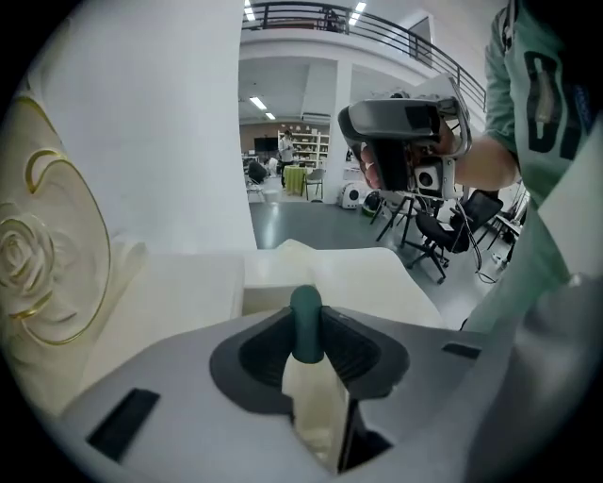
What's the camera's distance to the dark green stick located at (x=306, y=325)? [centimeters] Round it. 9 cm
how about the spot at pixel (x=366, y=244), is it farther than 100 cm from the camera yes
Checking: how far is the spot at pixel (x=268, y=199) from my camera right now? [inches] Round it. 106 in
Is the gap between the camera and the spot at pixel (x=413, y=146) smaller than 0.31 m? yes
